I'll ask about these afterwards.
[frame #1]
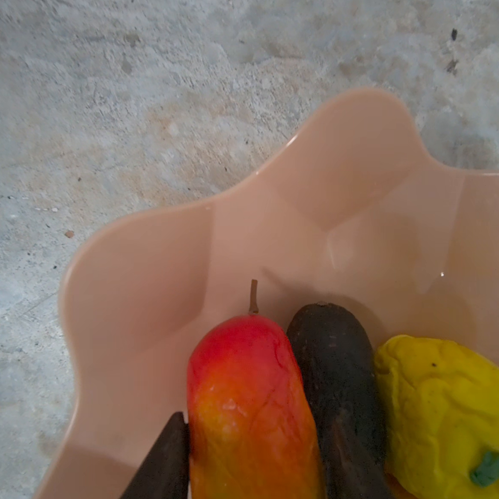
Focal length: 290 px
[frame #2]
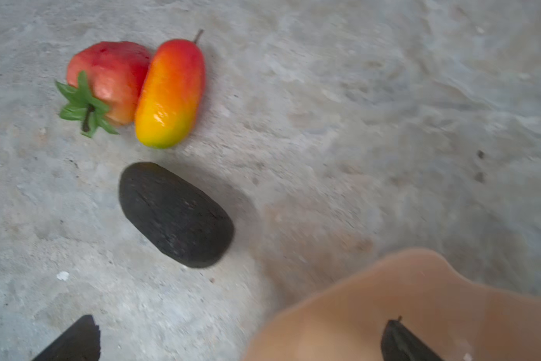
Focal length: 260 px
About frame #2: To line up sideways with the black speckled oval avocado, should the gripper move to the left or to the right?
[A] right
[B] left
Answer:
[B] left
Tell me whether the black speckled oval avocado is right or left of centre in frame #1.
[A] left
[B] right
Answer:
[B] right
